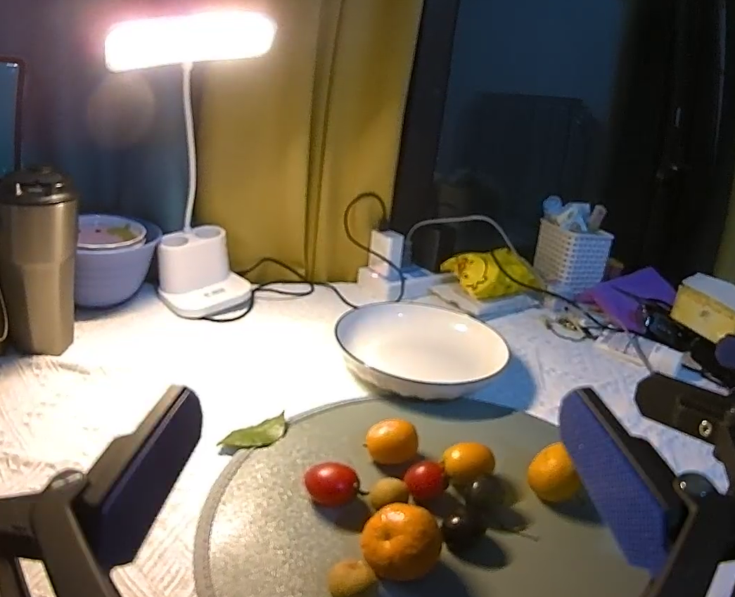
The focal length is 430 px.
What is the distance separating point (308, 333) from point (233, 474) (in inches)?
8.80

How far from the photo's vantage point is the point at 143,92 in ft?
1.389

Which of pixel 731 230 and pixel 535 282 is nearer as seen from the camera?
pixel 535 282

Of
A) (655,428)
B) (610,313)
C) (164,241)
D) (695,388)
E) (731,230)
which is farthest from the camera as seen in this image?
(731,230)

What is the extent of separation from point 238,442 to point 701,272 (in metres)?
1.130

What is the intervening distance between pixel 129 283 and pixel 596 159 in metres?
0.999

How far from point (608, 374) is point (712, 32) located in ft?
3.550

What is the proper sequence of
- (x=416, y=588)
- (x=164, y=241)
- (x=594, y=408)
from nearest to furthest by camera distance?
(x=594, y=408) < (x=416, y=588) < (x=164, y=241)

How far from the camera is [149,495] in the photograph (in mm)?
78

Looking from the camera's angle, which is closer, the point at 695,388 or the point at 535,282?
the point at 695,388

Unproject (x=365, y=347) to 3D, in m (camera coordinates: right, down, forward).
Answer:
(-0.002, 0.050, 0.437)

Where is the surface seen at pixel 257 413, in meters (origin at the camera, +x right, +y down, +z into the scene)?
(-0.087, 0.092, 0.328)

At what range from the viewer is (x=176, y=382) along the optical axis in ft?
1.121

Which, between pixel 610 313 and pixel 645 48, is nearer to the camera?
pixel 610 313

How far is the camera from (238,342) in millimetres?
426

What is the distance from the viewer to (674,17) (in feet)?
2.458

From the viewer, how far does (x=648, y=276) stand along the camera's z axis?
2.021 ft

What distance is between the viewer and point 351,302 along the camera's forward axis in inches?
22.01

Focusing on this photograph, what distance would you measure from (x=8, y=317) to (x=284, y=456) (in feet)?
0.904

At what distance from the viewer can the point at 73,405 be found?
27.7cm

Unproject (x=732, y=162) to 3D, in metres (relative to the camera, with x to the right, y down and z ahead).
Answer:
(0.919, -0.324, 0.753)

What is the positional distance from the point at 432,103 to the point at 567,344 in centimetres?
40.4

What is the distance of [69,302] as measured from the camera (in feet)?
1.088
